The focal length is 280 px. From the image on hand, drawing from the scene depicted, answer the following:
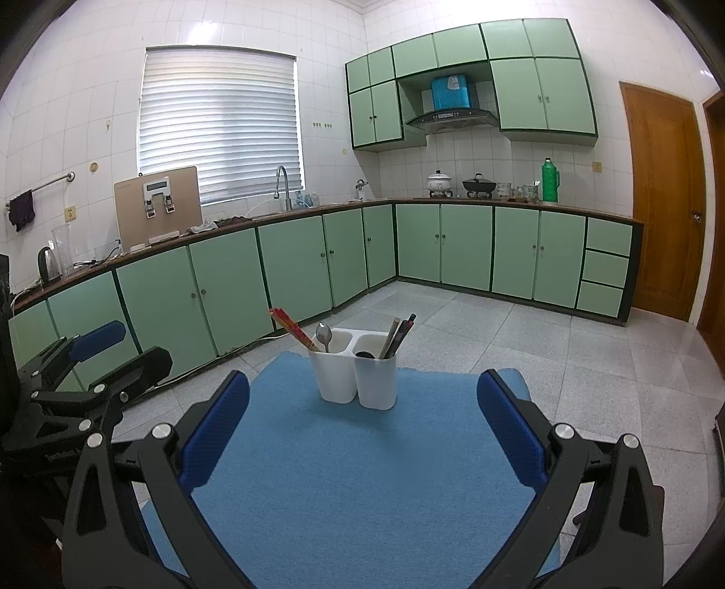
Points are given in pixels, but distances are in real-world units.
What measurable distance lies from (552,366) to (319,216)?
5.640 feet

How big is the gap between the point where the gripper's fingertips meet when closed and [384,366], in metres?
0.300

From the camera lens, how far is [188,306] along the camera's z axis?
128.8 cm

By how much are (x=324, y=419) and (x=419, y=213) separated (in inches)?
84.36

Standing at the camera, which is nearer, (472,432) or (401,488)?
(401,488)

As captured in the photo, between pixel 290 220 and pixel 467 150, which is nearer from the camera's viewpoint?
pixel 290 220

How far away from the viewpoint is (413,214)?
2.348m

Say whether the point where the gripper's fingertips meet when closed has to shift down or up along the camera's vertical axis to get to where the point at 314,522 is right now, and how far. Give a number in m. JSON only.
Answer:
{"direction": "down", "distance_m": 0.254}

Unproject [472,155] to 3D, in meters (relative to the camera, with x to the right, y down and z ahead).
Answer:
(1.035, -1.338, 2.256)

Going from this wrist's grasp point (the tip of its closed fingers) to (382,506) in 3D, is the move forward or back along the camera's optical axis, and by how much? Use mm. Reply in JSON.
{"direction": "forward", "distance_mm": 157}

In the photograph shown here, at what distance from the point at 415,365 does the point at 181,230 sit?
1.544m

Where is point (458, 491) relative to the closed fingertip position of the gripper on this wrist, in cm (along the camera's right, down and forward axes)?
(12.7, 22.8, 16.3)

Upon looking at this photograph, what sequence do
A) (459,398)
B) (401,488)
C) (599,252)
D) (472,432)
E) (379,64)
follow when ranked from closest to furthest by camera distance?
(401,488) < (472,432) < (459,398) < (599,252) < (379,64)

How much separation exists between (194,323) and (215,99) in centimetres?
167.5

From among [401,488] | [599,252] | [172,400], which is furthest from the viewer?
[599,252]

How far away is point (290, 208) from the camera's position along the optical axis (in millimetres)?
2106

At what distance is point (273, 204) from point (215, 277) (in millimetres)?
994

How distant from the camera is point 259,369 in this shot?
4.768 feet

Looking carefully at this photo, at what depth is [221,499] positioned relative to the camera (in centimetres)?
28.4

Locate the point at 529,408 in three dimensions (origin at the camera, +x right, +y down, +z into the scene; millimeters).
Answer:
(61, 42, 84)

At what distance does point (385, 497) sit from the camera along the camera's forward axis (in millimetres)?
300

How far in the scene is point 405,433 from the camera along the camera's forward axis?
0.410m

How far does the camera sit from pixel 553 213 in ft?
5.046

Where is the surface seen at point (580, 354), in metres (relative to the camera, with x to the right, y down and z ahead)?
(1.273, 0.339, 1.241)

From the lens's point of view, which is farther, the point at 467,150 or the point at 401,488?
the point at 467,150

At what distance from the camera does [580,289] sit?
1559 millimetres

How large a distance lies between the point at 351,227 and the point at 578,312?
73.77 inches
